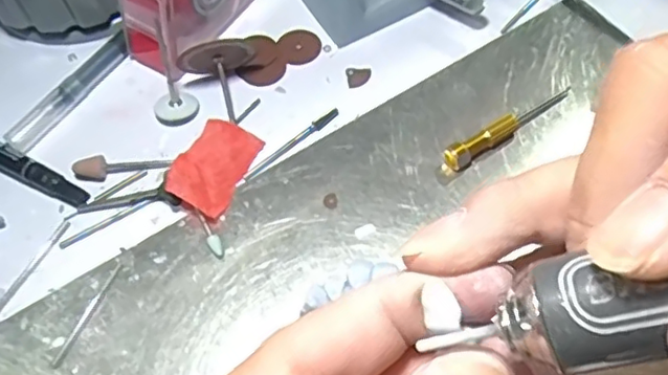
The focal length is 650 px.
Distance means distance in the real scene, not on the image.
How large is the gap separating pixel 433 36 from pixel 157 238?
15.4cm

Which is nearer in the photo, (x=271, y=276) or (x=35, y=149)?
(x=271, y=276)

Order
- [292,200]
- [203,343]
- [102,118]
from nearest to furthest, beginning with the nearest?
1. [203,343]
2. [292,200]
3. [102,118]

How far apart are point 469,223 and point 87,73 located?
225 mm

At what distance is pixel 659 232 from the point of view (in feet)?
0.320

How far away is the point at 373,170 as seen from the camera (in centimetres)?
26.5

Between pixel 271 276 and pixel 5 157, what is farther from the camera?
pixel 5 157

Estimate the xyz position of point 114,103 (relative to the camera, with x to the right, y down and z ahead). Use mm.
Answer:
(-99, -38, 292)

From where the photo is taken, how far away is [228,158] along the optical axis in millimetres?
268

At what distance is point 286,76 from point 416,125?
64mm

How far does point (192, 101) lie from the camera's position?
0.288 metres

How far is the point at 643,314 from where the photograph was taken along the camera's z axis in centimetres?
10.3

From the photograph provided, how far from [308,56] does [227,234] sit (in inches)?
3.78

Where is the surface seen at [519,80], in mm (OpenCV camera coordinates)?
(81, -47, 284)

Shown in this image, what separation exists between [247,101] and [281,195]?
0.173ft

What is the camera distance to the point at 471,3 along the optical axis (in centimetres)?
28.9

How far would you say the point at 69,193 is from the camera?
0.267 meters

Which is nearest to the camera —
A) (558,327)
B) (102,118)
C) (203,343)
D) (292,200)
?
(558,327)

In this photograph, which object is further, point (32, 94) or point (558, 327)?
point (32, 94)

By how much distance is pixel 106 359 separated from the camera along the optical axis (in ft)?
0.765

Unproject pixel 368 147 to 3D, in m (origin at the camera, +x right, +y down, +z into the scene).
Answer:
(0.014, -0.017, 0.271)

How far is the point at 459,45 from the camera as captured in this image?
0.294m
